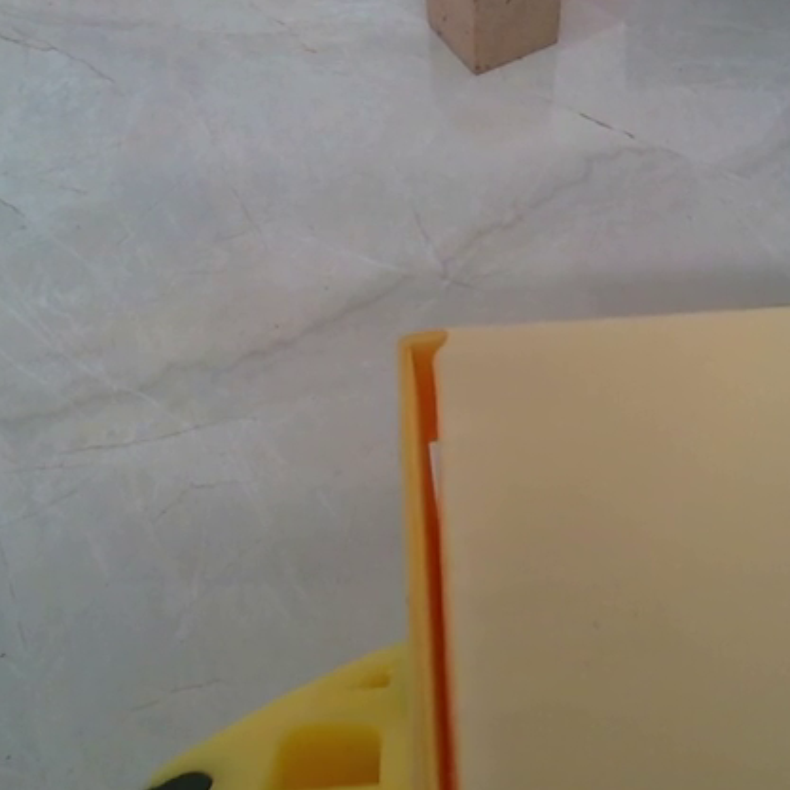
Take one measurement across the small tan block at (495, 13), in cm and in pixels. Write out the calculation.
Physical size ≈ 4.0 cm
Edges: (429, 13), (559, 13)
Apparent size = 559 − 429 = 130 px
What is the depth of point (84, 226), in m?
0.20
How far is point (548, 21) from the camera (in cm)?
21.8
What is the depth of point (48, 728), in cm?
13.9
